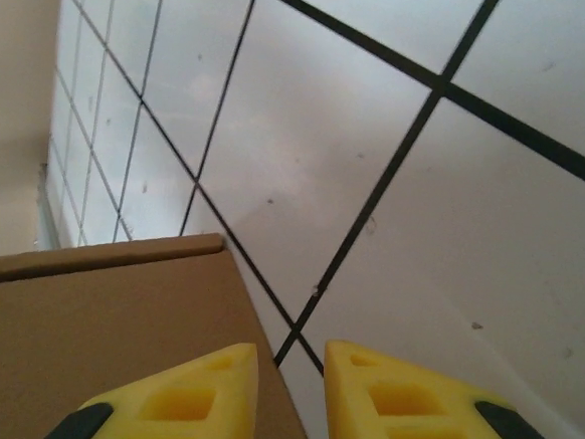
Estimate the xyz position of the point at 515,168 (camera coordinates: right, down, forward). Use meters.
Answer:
(0.051, -0.012, 0.091)

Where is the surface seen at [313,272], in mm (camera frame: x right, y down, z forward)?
(7, 19, 145)

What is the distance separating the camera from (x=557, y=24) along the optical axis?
83 millimetres

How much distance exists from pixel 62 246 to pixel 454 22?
551mm

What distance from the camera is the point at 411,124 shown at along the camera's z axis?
4.37 inches

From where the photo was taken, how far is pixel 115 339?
5.55 inches

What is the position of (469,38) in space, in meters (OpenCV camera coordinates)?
(0.043, -0.044, 0.097)

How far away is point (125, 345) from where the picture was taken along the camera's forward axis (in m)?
0.141

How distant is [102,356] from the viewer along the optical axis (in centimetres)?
13.5

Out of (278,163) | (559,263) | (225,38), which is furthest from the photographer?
(225,38)

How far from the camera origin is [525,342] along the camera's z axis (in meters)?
0.092

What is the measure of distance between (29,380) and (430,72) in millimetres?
151

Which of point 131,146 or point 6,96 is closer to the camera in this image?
point 131,146

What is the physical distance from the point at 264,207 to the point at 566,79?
11.0 cm

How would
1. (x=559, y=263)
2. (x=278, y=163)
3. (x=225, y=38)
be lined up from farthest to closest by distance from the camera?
(x=225, y=38)
(x=278, y=163)
(x=559, y=263)

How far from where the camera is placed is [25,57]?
1.689 ft

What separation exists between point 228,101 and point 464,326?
5.39 inches

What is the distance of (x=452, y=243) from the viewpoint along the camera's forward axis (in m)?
0.104

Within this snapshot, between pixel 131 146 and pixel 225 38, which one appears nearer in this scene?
pixel 225 38

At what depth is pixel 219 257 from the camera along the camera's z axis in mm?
185

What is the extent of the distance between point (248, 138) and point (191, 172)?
59mm

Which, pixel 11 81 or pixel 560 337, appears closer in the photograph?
pixel 560 337

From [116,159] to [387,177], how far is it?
265mm
